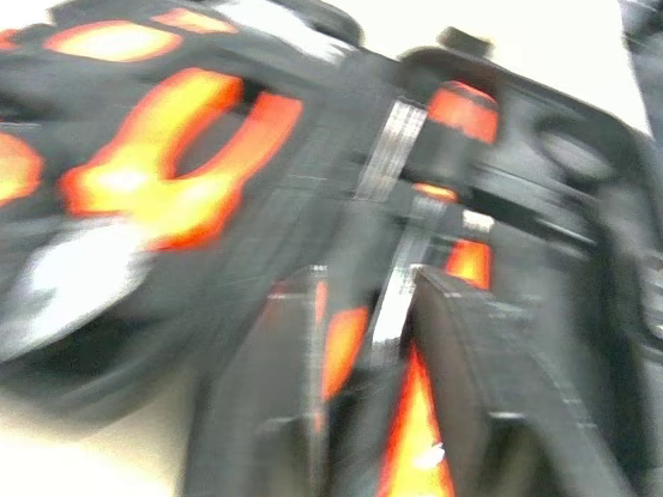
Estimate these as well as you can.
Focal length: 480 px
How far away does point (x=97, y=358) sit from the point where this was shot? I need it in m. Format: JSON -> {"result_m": 0.118}
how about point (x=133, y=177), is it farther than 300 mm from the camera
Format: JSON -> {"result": false}
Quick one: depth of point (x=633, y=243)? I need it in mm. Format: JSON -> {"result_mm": 190}
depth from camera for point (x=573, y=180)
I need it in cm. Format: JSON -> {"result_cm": 22.1}
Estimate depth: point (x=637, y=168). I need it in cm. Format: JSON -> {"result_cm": 22.7}
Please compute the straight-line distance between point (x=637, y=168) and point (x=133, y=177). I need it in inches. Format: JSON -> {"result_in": 8.9}
